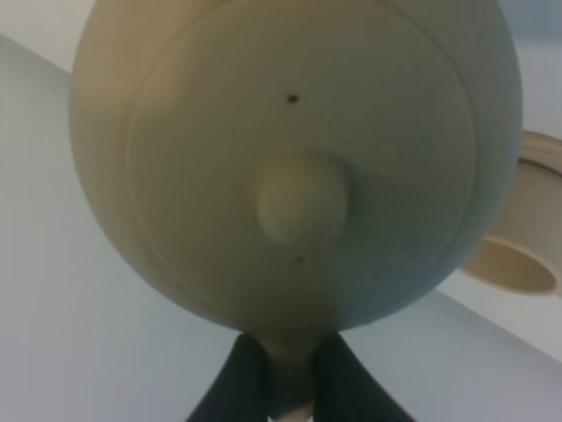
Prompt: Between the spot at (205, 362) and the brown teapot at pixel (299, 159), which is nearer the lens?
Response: the brown teapot at pixel (299, 159)

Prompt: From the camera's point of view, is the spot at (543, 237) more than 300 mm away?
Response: no

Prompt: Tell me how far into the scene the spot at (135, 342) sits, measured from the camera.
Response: ~39.7 cm

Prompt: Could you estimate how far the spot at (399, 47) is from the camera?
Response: ~8.1 cm

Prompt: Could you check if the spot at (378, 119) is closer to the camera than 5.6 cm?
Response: no

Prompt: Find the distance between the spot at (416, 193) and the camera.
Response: ~9.1 cm

